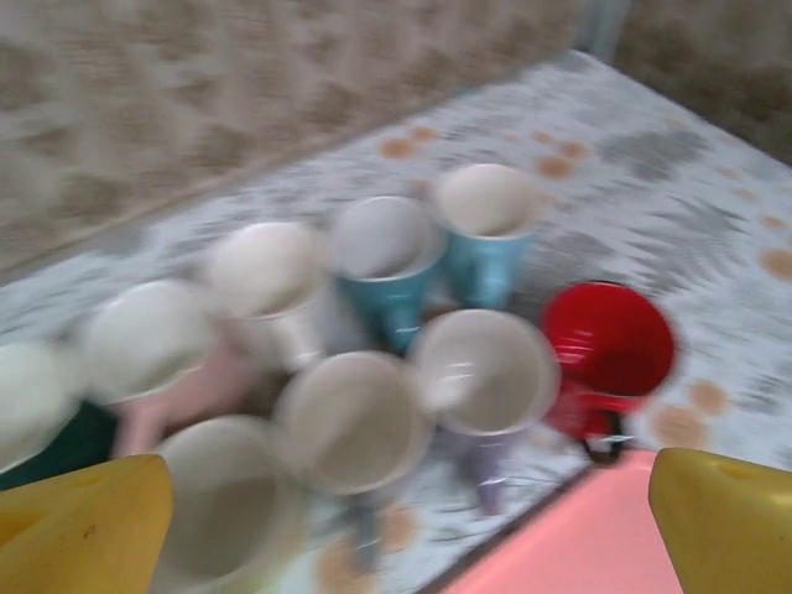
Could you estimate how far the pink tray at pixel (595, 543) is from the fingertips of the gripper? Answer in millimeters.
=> Approx. 282 mm
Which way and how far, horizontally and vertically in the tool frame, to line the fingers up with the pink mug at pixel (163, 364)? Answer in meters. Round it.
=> Left 0.16 m, then down 0.11 m
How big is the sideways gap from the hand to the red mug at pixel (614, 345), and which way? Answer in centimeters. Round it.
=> Right 16 cm
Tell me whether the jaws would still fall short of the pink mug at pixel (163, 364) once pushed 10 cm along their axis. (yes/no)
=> Yes
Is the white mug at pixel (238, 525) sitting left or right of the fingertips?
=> Left
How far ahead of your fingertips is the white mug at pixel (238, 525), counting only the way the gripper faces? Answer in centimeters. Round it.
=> Approx. 10 cm
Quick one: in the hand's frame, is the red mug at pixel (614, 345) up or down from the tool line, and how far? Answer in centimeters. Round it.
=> Down 12 cm
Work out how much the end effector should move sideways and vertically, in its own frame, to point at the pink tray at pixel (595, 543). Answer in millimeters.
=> Right 125 mm, then down 209 mm
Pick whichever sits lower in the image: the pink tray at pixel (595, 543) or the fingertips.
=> The pink tray at pixel (595, 543)
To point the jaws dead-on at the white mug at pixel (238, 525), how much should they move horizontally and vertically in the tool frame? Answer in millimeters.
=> Left 87 mm, then down 146 mm
